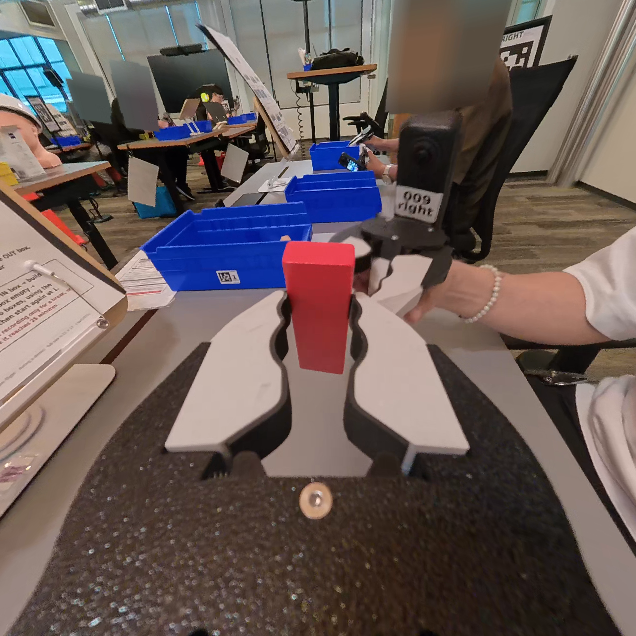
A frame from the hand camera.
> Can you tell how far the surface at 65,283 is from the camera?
Approximately 30.9 centimeters.
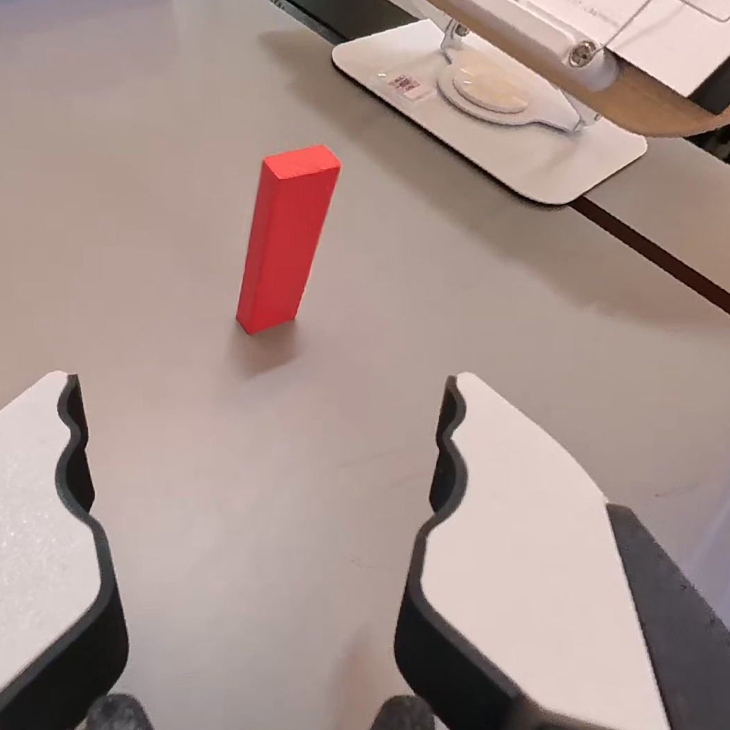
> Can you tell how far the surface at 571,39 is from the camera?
Approximately 31.2 centimeters.
